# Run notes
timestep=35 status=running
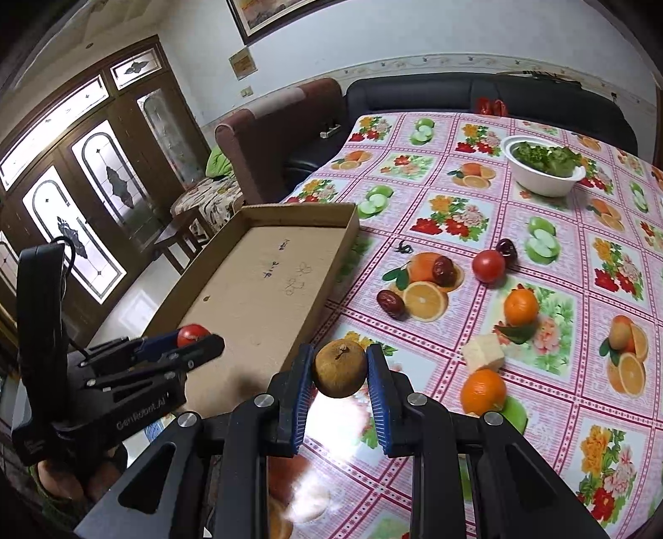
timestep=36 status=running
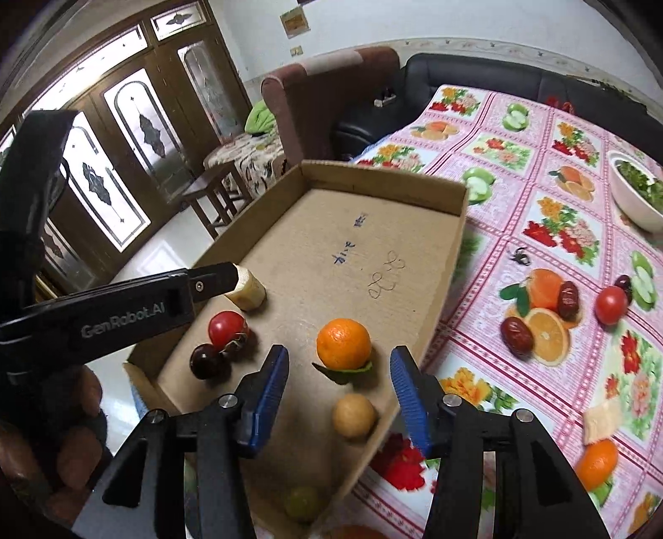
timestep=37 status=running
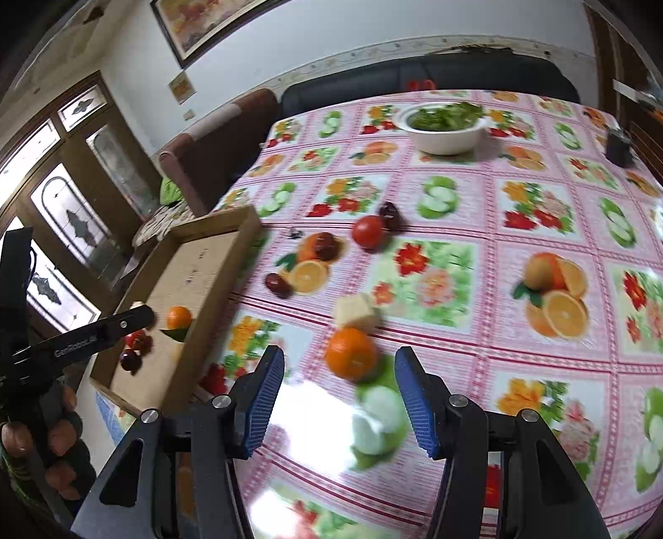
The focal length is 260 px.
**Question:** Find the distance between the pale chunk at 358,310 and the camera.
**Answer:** About 18.5 centimetres.

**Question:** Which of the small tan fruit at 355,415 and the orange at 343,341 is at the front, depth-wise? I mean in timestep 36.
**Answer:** The small tan fruit.

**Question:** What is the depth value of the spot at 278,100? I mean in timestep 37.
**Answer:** About 164.1 centimetres.

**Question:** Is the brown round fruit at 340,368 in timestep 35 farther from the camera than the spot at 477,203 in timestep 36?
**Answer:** No.

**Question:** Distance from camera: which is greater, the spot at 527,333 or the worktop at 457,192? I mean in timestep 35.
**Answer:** The worktop at 457,192.

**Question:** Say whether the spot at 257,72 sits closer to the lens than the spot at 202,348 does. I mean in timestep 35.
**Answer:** No.

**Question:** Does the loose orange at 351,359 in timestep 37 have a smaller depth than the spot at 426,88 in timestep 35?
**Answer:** Yes.

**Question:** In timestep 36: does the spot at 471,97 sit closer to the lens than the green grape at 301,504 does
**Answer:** No.

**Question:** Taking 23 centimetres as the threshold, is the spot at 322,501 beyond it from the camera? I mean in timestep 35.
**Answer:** No.

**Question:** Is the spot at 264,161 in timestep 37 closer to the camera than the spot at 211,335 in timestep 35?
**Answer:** No.

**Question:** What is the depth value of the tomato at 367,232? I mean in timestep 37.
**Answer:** About 24.5 centimetres.

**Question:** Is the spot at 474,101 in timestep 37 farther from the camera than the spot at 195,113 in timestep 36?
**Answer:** No.

